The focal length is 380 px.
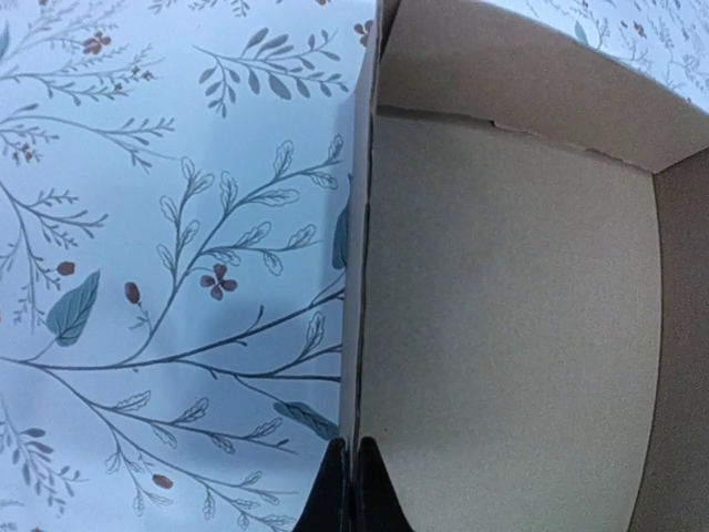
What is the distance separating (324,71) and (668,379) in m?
0.232

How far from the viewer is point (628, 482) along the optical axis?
14.3cm

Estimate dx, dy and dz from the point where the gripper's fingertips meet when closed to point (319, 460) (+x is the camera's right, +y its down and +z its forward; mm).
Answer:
(-12, 21, 32)

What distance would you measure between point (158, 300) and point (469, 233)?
4.63 inches

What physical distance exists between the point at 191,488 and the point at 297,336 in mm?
73

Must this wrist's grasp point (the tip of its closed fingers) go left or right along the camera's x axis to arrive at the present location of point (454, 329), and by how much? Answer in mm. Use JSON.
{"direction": "right", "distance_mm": 38}

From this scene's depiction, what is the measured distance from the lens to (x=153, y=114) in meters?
0.128

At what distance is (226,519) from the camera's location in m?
0.115

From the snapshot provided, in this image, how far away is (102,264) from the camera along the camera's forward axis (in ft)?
0.390

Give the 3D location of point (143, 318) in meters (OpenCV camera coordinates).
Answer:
(-0.074, 0.021, 0.120)

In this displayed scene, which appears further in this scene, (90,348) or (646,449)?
(646,449)

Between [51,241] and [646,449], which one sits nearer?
[51,241]

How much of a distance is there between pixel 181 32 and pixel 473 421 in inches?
7.96

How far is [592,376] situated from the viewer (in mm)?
143

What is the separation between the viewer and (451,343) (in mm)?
134

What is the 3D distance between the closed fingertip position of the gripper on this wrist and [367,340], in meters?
0.046

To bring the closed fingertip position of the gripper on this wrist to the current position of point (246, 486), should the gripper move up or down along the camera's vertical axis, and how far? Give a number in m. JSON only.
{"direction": "down", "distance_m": 0.030}

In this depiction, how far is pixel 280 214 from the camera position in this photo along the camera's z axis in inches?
5.23

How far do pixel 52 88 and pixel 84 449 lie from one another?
0.154 meters

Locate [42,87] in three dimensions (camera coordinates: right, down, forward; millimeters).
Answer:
(-140, -79, 119)

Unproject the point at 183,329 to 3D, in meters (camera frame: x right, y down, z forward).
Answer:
(-0.059, 0.024, 0.122)

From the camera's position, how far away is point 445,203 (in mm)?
141

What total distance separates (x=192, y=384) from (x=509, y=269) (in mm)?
127

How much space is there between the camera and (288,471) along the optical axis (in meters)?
0.122
